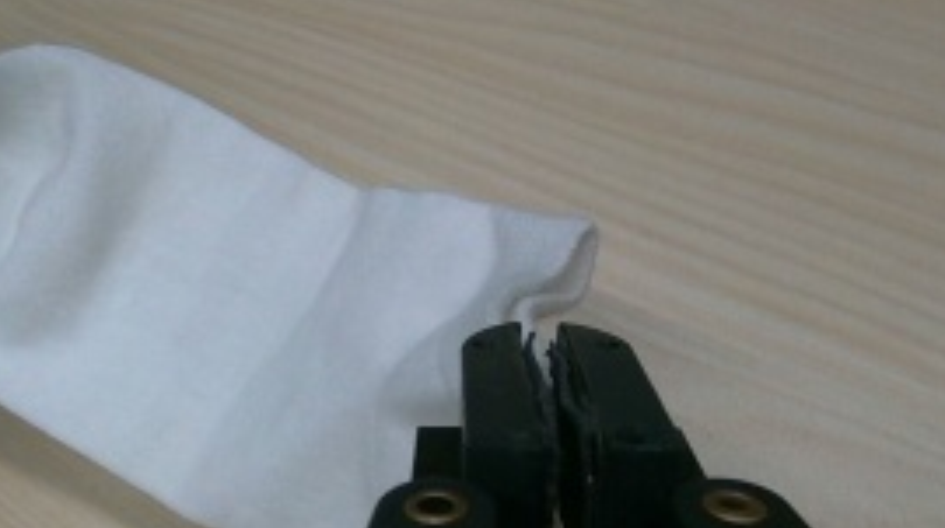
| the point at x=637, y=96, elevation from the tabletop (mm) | 0 |
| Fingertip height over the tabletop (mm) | 59 |
